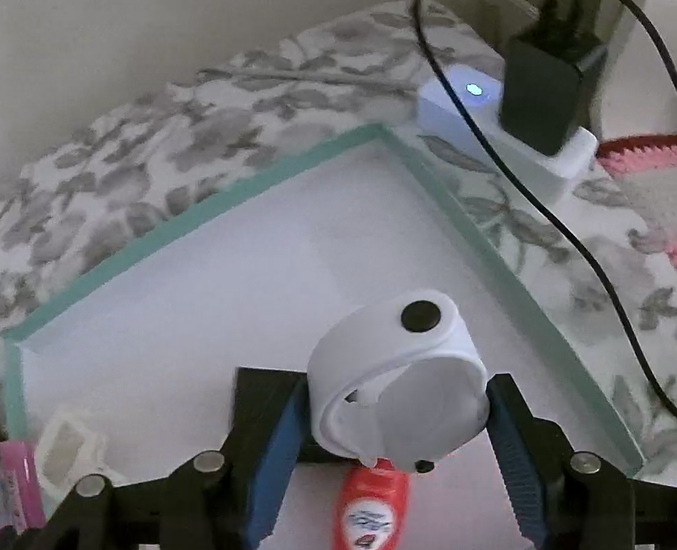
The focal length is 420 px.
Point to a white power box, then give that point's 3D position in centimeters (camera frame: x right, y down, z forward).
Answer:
(492,111), at (9.3, -10.2, 23.3)

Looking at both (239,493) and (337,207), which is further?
(337,207)

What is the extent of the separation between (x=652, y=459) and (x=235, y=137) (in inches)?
13.54

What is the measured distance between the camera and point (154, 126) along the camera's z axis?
343 millimetres

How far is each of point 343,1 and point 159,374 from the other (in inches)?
16.46

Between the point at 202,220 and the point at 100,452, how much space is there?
0.487ft

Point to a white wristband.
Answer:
(395,384)

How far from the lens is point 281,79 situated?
13.26 inches

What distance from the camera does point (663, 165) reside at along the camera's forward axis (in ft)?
0.77

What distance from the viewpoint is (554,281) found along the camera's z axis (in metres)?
0.20

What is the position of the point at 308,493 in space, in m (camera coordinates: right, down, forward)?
(-0.016, 0.101, 0.175)

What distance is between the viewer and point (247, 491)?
0.248 ft

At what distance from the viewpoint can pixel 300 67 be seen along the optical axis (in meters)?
0.34

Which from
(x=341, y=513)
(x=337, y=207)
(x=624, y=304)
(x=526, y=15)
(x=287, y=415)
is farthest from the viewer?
(x=526, y=15)

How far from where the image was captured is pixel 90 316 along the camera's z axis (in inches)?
9.67

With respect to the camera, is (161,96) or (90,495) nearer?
(90,495)

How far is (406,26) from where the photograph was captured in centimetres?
35.2

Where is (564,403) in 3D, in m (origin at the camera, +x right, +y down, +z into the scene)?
(0.104, 0.061, 0.168)

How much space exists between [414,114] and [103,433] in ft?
0.97
